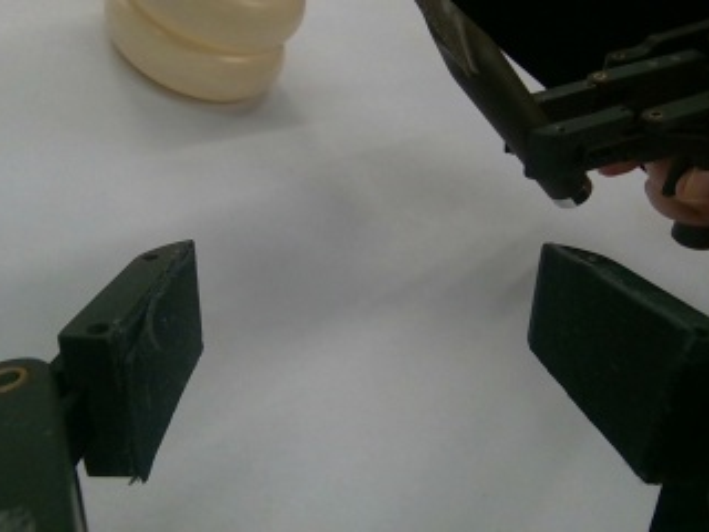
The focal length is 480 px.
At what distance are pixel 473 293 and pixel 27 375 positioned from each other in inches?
9.60

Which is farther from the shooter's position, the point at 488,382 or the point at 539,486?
the point at 488,382

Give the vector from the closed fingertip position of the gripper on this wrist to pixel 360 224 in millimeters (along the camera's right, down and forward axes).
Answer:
(2, -25, 156)

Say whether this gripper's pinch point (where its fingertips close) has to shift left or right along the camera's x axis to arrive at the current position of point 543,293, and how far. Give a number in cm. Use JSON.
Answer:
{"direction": "right", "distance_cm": 3.7}

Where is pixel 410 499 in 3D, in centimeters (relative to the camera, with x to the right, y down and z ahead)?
(2.1, 8.9, 18.6)

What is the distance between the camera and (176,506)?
0.145 metres

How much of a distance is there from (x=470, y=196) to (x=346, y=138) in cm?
9.6

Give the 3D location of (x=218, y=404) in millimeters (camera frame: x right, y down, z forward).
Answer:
(-50, 50, 171)

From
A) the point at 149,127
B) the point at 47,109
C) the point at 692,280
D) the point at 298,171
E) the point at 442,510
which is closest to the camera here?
the point at 442,510

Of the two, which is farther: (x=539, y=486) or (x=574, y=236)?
(x=574, y=236)

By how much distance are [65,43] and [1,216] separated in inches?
4.91

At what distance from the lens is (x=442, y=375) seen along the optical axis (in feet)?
0.759

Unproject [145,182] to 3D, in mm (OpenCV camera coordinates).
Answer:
(-97, -38, 214)

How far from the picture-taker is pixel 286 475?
168 millimetres

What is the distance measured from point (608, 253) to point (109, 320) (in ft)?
1.279

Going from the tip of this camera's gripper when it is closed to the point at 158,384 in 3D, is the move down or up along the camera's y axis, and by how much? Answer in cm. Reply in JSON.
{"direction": "down", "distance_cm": 1.7}

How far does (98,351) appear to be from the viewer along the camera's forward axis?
0.061 m

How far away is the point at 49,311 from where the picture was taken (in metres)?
0.161

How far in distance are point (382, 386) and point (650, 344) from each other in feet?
0.473

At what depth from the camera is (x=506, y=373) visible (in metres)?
0.252

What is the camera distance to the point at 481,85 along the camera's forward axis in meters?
0.185

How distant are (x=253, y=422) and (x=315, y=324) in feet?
0.178

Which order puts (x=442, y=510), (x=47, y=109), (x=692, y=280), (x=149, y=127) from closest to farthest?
(x=442, y=510) → (x=47, y=109) → (x=149, y=127) → (x=692, y=280)

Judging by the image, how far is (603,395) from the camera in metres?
0.085

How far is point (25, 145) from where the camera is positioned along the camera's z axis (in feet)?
0.642

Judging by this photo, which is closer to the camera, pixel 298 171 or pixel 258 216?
pixel 258 216

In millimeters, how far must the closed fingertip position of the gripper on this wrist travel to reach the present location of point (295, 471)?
95
